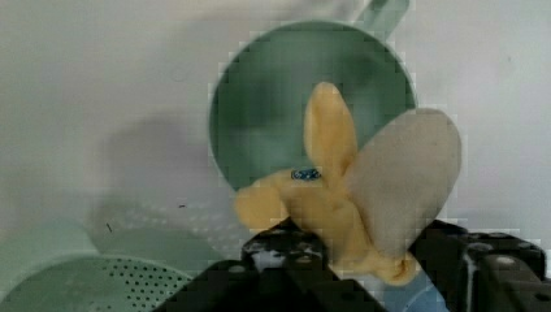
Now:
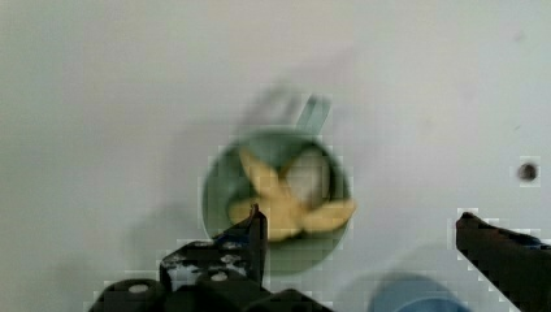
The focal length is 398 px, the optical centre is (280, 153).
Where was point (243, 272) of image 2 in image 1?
on the gripper
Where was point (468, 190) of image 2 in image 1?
out of view
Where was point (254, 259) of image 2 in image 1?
on the gripper
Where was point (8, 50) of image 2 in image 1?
out of view
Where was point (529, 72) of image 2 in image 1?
out of view
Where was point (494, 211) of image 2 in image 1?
out of view
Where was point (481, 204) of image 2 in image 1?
out of view
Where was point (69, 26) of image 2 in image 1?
out of view
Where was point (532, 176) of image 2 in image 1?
out of view
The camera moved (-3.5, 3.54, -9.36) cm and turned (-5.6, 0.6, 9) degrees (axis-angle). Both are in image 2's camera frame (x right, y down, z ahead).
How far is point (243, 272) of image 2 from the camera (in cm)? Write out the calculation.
Match in image 1: it moves with the camera, so can't triangulate
Depth ≈ 10.8 cm
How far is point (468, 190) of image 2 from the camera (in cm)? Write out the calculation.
Match in image 1: out of view, so can't triangulate
Depth ≈ 36.7 cm
